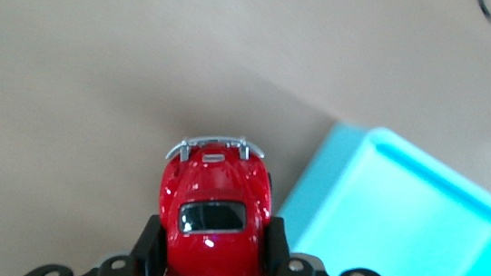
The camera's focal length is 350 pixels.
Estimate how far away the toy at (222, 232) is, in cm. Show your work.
Actual size ≈ 3.6 cm
Edges: (166, 232), (264, 232)
Size in the image = 264 - 166 = 98 px
Distance from the camera = focal length * actual size / size in the image = 350 * 3.6 / 98 = 12.9 cm
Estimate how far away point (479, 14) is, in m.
0.358
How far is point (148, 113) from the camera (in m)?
0.355
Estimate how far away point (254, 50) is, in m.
0.352
